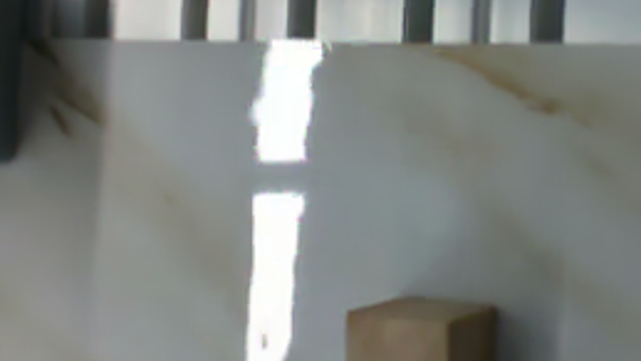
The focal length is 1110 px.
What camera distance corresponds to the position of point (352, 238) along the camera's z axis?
335mm

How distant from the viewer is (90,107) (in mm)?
381

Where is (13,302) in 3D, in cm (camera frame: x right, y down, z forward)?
(-10.5, 4.2, 39.8)

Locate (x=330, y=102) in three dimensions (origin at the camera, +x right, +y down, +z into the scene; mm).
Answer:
(3, -24, 337)

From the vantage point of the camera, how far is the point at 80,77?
0.383 m

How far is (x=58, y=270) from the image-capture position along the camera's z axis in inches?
15.31

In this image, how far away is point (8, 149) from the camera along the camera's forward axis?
0.393 meters

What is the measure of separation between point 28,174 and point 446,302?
160mm

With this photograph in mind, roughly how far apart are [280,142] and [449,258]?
65 mm

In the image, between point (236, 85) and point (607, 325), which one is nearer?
point (607, 325)

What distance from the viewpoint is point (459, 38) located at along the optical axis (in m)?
0.319

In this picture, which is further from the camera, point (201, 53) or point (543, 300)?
point (201, 53)

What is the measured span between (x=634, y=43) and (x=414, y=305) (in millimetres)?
94

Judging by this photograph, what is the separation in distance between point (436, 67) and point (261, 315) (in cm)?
9.5

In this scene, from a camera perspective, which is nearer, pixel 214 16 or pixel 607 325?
pixel 607 325

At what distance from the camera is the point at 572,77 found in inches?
11.84

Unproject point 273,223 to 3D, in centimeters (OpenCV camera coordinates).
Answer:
(-1.4, 1.3, 34.7)

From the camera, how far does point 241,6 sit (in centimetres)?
35.5

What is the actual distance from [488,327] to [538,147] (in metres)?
0.052

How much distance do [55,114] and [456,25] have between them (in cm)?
14.8

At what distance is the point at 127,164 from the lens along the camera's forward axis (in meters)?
0.374
